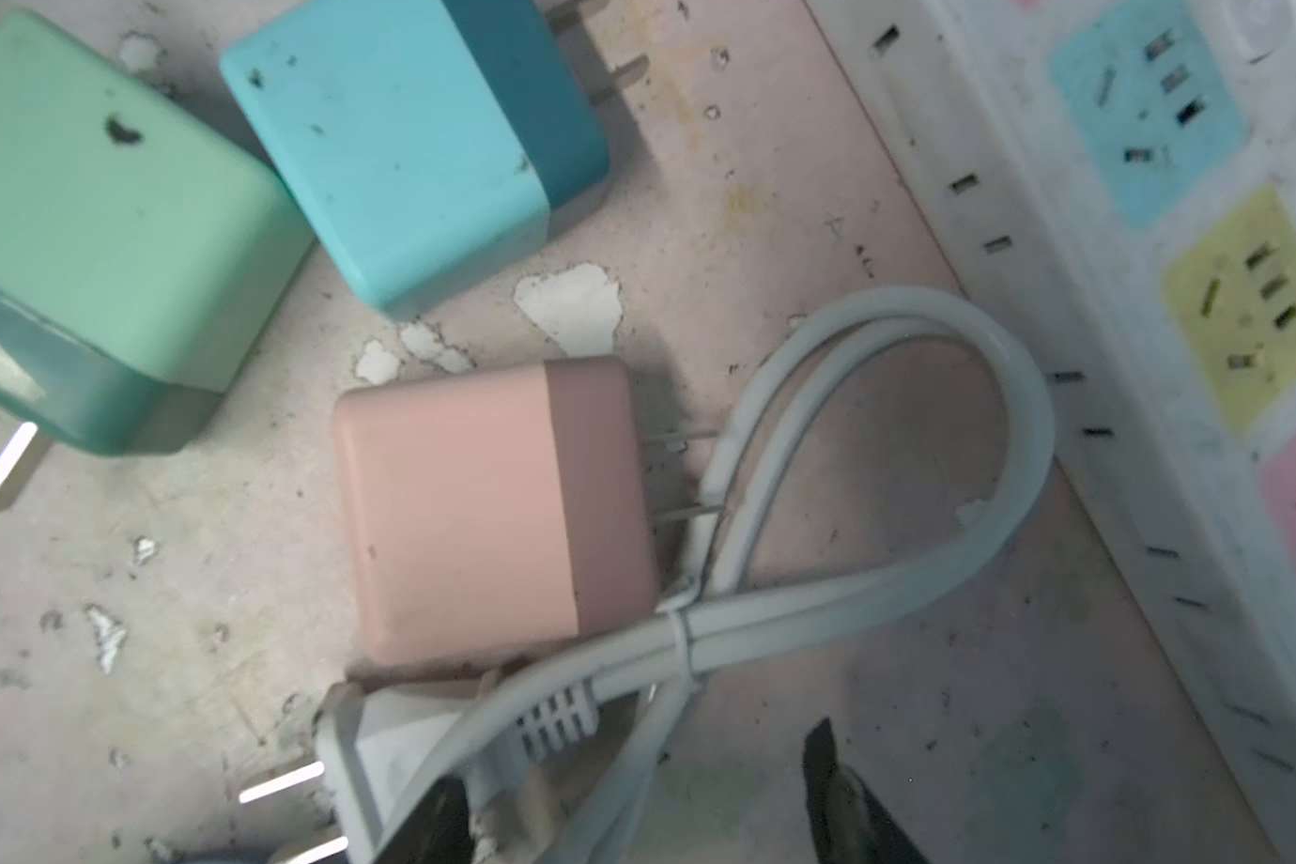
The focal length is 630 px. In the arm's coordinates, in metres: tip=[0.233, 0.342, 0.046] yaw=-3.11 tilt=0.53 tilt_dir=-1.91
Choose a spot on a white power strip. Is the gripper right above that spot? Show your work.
White power strip: pixel (1227, 241)
Going straight down, the gripper lands at: (599, 715)
Error right in the image ~ 0.117 m
Error up in the image ~ 0.086 m
Image right, in the arm's axes = (cos(yaw), sin(yaw)) = (cos(-3.11), sin(-3.11)) = (-1.000, -0.032)
Image up, in the arm's axes = (-sin(yaw), cos(yaw)) = (0.032, -1.000)
Move = error right * image right + error up * image up = 0.117 * (-1.000, -0.032) + 0.086 * (0.032, -1.000) = (-0.114, -0.090) m
Goal = tip + move = (0.233, 0.342) + (-0.114, -0.090) = (0.119, 0.252) m
Distance to move = sqrt((-0.114)**2 + (-0.090)**2) = 0.145 m
Lined up (within 0.02 m)? 0.145 >= 0.02, so no
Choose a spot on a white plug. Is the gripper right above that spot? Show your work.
White plug: pixel (352, 759)
Going straight down, the gripper lands at: (599, 715)
Error right in the image ~ -0.043 m
Error up in the image ~ 0.001 m
Image right, in the arm's axes = (cos(yaw), sin(yaw)) = (cos(-3.11), sin(-3.11)) = (-1.000, -0.032)
Image up, in the arm's axes = (-sin(yaw), cos(yaw)) = (0.032, -1.000)
Move = error right * image right + error up * image up = -0.043 * (-1.000, -0.032) + 0.001 * (0.032, -1.000) = (0.043, 0.000) m
Goal = tip + move = (0.233, 0.342) + (0.043, 0.000) = (0.276, 0.342) m
Distance to move = sqrt(0.043**2 + 0.000**2) = 0.043 m
Lined up (within 0.02 m)? 0.043 >= 0.02, so no
